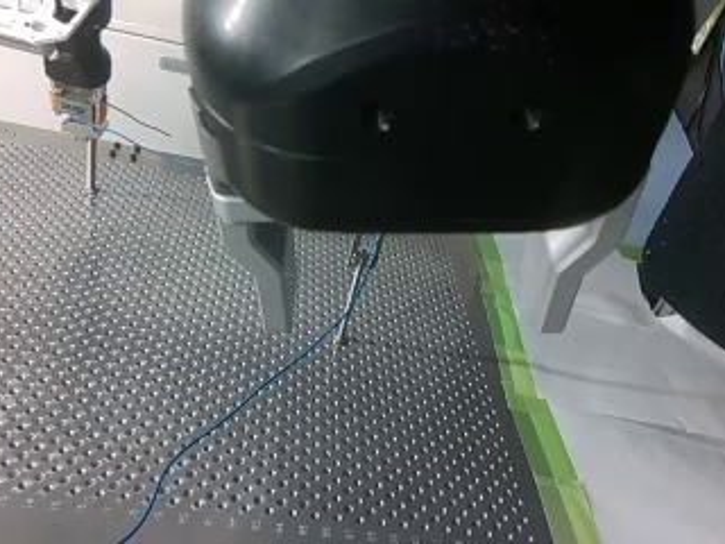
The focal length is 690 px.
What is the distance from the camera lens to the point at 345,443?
0.668m

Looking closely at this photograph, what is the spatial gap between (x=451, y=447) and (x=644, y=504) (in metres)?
0.206

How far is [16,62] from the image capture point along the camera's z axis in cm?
142.9

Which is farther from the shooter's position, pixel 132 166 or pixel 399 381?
pixel 132 166

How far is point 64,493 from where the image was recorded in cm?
55.3

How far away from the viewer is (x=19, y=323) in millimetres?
702

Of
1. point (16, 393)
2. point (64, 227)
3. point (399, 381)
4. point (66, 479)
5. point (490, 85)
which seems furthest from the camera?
point (64, 227)

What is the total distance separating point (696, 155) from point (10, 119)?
1343 mm

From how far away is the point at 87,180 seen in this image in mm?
932

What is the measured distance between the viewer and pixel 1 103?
1.469 metres

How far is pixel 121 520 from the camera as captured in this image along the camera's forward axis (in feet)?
1.788

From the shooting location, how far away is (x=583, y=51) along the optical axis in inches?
3.10

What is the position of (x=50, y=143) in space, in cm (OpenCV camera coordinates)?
(-45.7, -18.8, 101.9)

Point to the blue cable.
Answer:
(266,384)

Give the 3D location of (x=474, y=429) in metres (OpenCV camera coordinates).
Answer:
(0.119, 0.168, 0.728)

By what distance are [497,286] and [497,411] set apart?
266 mm

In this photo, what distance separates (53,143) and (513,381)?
73.8 cm

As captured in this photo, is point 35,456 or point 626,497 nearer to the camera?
point 35,456
